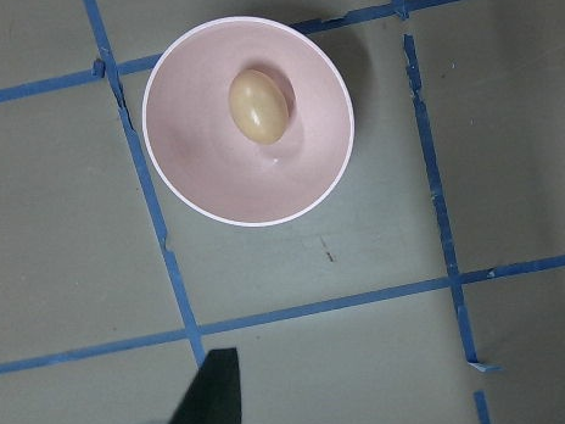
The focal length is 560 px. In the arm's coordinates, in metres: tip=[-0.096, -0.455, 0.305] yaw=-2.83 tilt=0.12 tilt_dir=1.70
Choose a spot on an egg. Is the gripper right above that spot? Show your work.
Egg: pixel (256, 100)
Spot straight below the gripper: (386, 145)
Offset right in the image ≈ -0.099 m
Offset up in the image ≈ 0.042 m
Image right, in the arm's axes = (cos(yaw), sin(yaw)) = (cos(-2.83), sin(-2.83)) = (-0.952, -0.307)
Image up, in the arm's axes = (-sin(yaw), cos(yaw)) = (0.307, -0.952)
Move = offset right * image right + offset up * image up = -0.099 * (-0.952, -0.307) + 0.042 * (0.307, -0.952) = (0.107, -0.010) m
Goal = tip + move = (-0.096, -0.455) + (0.107, -0.010) = (0.011, -0.465) m
Length of the move = sqrt(0.107^2 + (-0.010)^2) = 0.107 m
Lined up (within 0.02 m)? 0.107 >= 0.02, so no
